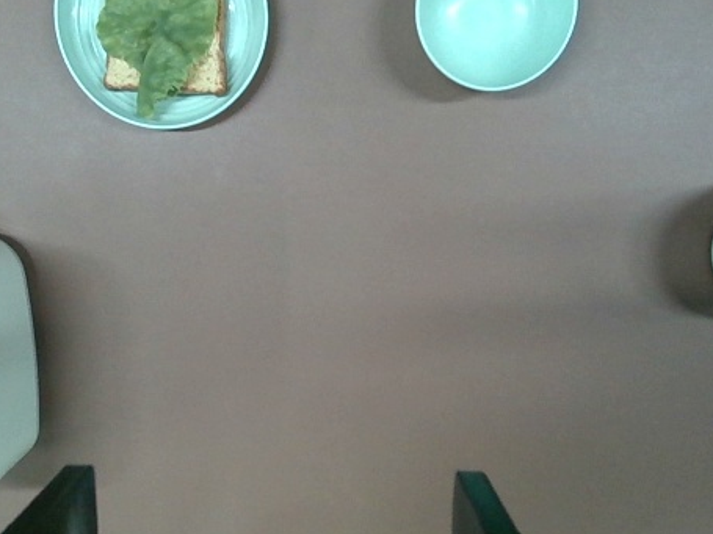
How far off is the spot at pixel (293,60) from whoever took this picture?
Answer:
57.6 cm.
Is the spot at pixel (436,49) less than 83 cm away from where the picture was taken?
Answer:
Yes.
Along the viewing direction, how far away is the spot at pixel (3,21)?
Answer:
56.2 cm.
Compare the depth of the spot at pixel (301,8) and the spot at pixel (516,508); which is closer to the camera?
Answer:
The spot at pixel (301,8).
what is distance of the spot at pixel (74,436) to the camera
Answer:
64.6 cm.
